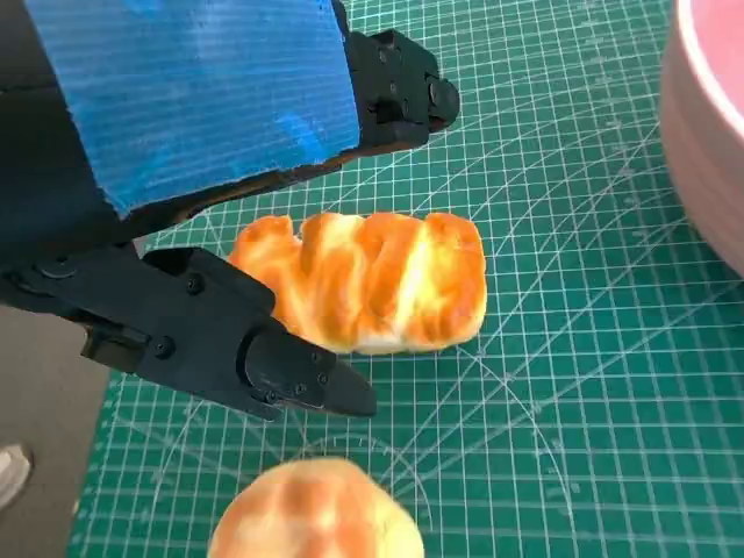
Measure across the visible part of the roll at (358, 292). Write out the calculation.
Actual span ≈ 5.3 cm
Edge pixels: (358, 215), (358, 352)
Span in pixels = 352 - 215 = 137 px
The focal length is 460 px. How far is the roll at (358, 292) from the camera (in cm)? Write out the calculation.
Distance from the camera = focal length · actual span / span in pixels = 460 · 5.3 / 137 = 17.8 cm
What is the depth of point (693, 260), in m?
0.20
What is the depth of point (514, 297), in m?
0.21
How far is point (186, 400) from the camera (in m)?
0.22
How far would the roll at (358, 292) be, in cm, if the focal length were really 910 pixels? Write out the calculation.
Distance from the camera = focal length · actual span / span in pixels = 910 · 5.3 / 137 = 35.2 cm
